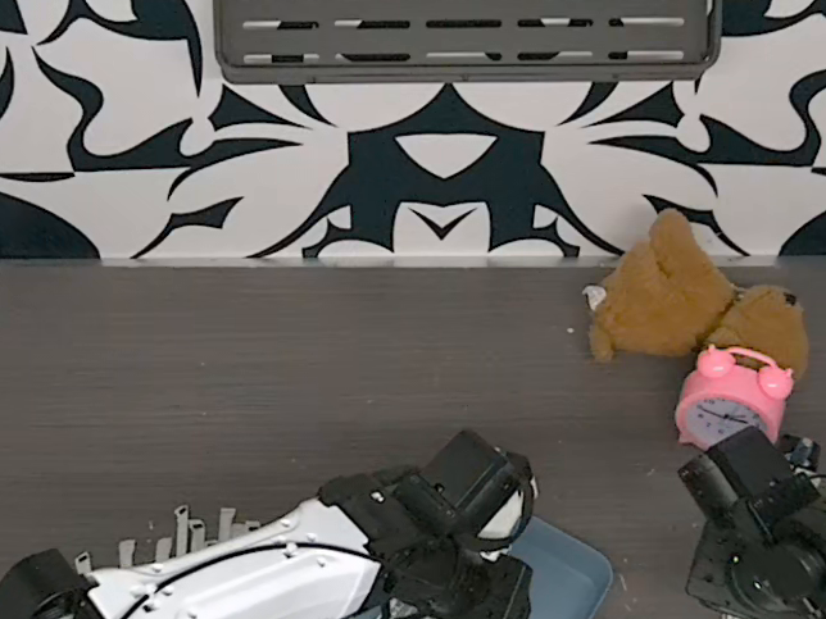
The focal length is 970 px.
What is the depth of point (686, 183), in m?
1.189
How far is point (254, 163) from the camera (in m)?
1.162
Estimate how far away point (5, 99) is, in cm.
108.6
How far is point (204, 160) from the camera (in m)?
1.160
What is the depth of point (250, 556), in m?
0.553
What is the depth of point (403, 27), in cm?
95.7
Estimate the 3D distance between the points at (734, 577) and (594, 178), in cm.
60.2
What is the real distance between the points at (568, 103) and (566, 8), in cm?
13.0
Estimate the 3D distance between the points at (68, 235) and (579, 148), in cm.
64.8
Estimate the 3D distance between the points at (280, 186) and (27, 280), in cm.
35.5
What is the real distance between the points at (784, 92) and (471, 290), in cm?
42.6
